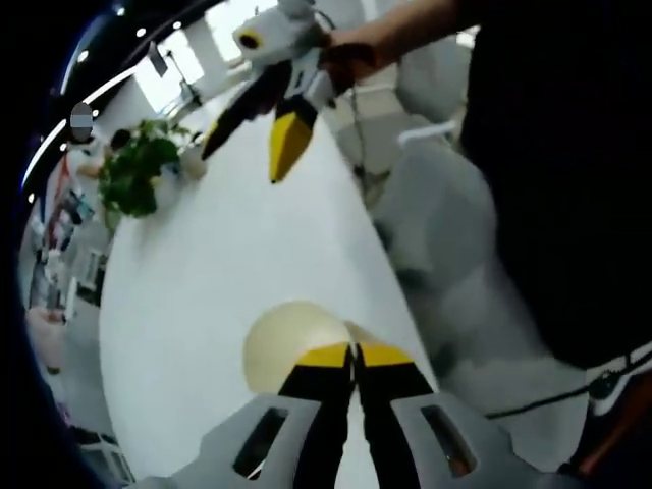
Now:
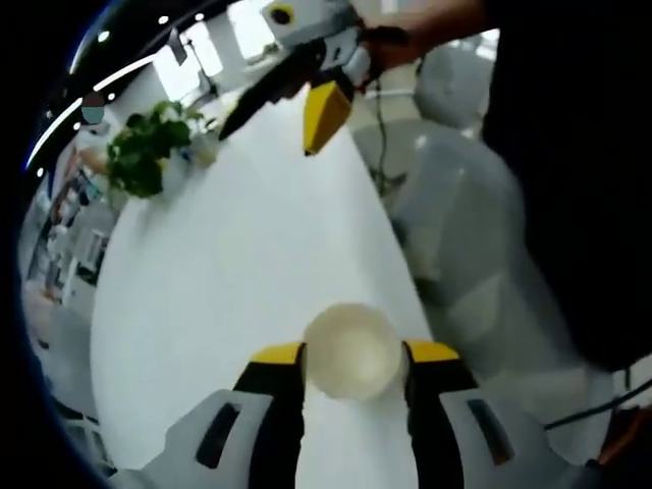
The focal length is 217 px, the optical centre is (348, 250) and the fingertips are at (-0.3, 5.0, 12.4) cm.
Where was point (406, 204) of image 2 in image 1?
[391, 201]
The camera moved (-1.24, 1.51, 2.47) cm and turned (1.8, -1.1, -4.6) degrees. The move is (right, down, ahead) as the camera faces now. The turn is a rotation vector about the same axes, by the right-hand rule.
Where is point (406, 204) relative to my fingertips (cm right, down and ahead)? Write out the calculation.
Same point in image 1: (391, 201)
Lens distortion: too large to triangulate
Depth by eye ~ 29.3 cm
Right of the camera ~ 8.2 cm
Down from the camera ~ -6.5 cm
From the fingertips = (right, down, depth) - fingertips = (8.2, -6.5, 29.3) - (-0.3, 5.0, 12.4) = (8.5, -11.5, 16.9) cm
Between the fingers? no
